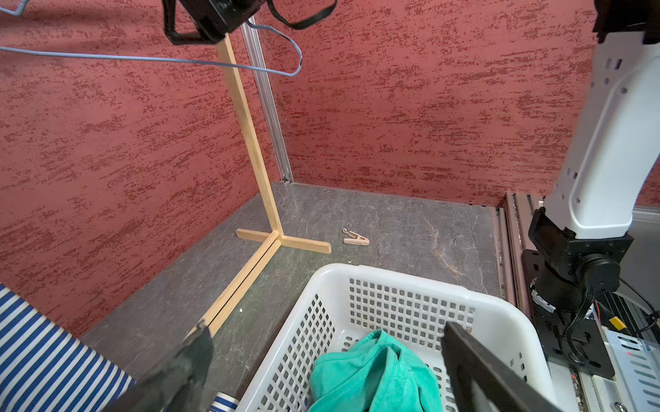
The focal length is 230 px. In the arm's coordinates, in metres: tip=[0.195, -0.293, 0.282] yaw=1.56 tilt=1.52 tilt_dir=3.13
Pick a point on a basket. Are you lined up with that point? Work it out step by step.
Basket: pixel (354, 299)
Where the gripper would land if lowered straight down: below the image
Gap right in the image ≈ 0.011 m
Gap up in the image ≈ 0.183 m
Image right, in the arm's axes = (cos(yaw), sin(yaw)) = (cos(1.56), sin(1.56)) = (0.011, 1.000)
Image up, in the arm's axes = (-sin(yaw), cos(yaw)) = (-1.000, 0.011)
Move = gap right * image right + gap up * image up = 0.011 * (0.011, 1.000) + 0.183 * (-1.000, 0.011) = (-0.183, 0.013) m
Goal = tip + move = (0.195, -0.293) + (-0.183, 0.013) = (0.012, -0.280) m
Length of the move = sqrt((-0.183)^2 + 0.013^2) = 0.183 m
Lined up (within 0.02 m)? 0.183 >= 0.02, so no
